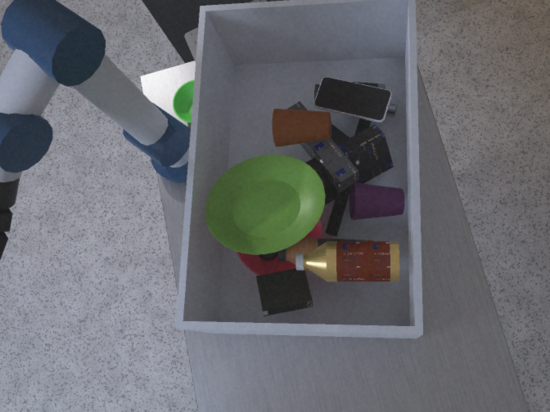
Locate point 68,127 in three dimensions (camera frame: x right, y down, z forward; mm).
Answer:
(-796, -301, 2319)

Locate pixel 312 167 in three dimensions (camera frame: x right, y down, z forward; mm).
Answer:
(69, -71, 1089)

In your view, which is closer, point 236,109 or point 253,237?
point 253,237

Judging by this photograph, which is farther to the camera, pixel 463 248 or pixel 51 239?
pixel 51 239

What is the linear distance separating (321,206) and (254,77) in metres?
0.431

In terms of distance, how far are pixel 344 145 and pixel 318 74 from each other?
26.0 centimetres

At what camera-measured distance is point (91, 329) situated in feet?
6.895

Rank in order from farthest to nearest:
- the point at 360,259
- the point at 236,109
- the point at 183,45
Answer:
the point at 183,45 → the point at 236,109 → the point at 360,259

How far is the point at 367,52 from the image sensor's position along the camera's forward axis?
1.254m

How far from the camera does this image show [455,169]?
2.006 m

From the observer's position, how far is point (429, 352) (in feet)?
3.655

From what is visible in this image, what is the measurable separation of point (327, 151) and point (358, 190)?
92mm

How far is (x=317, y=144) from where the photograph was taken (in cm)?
110.0

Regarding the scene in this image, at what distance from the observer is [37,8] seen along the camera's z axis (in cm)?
78.1

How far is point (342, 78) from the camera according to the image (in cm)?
128.0

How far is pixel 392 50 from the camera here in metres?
1.239

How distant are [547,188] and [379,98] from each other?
1.071 meters

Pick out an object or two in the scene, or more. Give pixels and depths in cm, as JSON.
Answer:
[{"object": "phone", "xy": [353, 99], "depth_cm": 114.6}, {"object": "box", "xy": [284, 291], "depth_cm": 108.5}, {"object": "plate", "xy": [265, 204], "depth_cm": 106.7}, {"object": "cup", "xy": [375, 201], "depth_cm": 108.0}]
